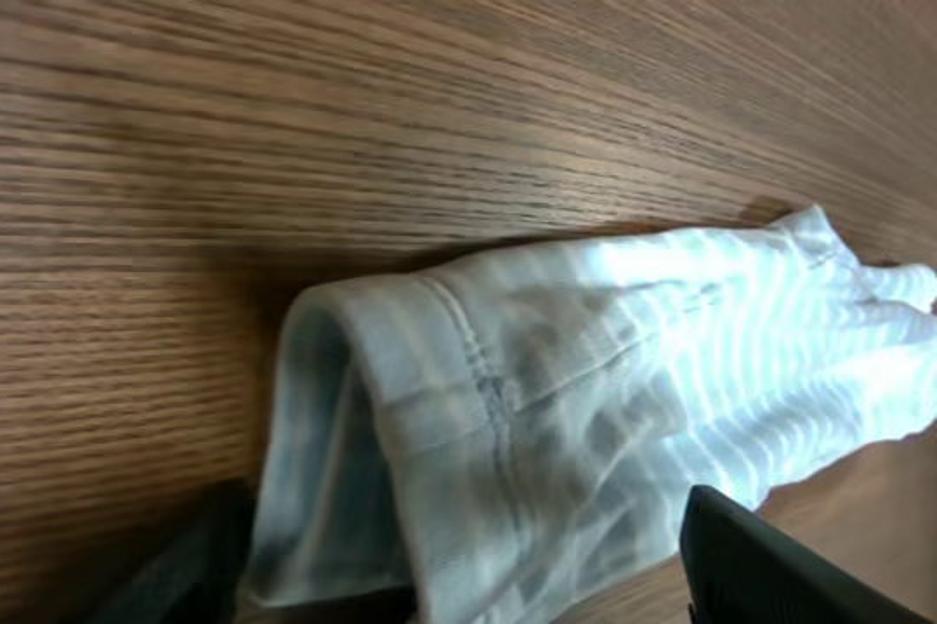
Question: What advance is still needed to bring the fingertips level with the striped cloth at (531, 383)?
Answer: Approx. 2.1 cm.

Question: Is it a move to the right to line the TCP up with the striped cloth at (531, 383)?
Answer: Yes.

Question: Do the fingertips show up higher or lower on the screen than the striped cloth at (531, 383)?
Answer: Lower.

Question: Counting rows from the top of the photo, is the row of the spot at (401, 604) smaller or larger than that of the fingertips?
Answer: Larger.

